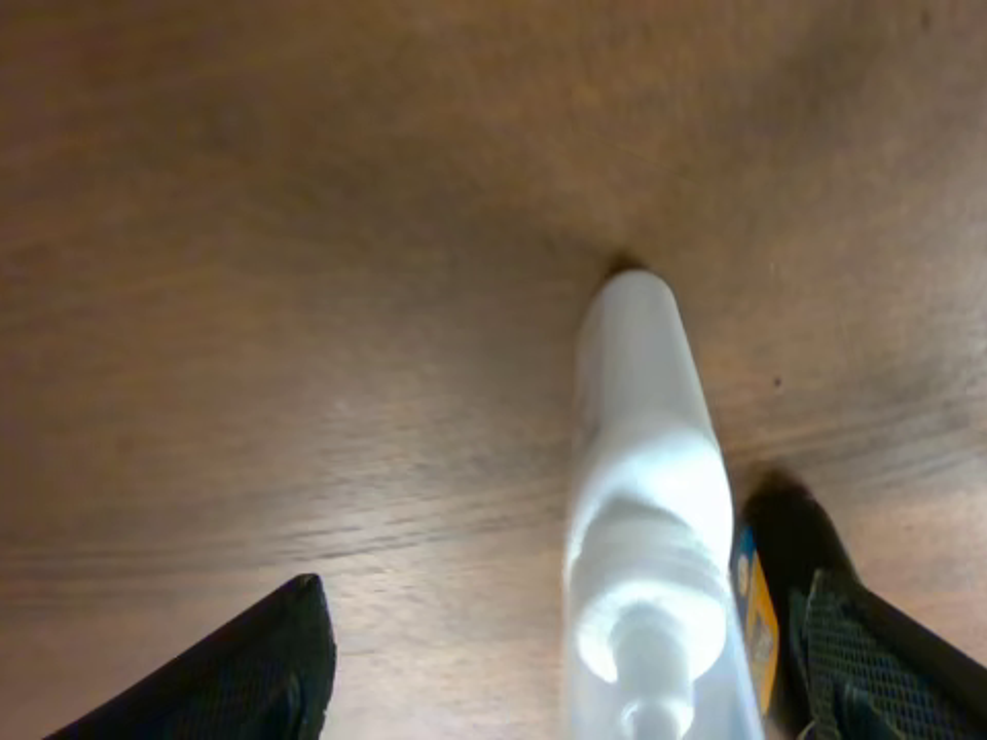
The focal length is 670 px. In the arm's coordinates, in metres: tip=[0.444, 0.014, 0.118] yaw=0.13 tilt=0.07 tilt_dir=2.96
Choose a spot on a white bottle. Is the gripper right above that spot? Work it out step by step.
White bottle: pixel (656, 687)
Where the gripper would land: (579, 483)
Gap right in the image ≈ 0.013 m
Gap up in the image ≈ -0.013 m
Image right, in the arm's axes = (cos(yaw), sin(yaw)) = (cos(0.13), sin(0.13)) = (0.992, 0.130)
Image up, in the arm's axes = (-sin(yaw), cos(yaw)) = (-0.130, 0.992)
Move = gap right * image right + gap up * image up = 0.013 * (0.992, 0.130) + (-0.013) * (-0.130, 0.992) = (0.015, -0.011) m
Goal = tip + move = (0.444, 0.014) + (0.015, -0.011) = (0.459, 0.003) m
Length of the move = sqrt(0.015^2 + (-0.011)^2) = 0.019 m
Lined up (within 0.02 m)? 0.019 < 0.02, so yes
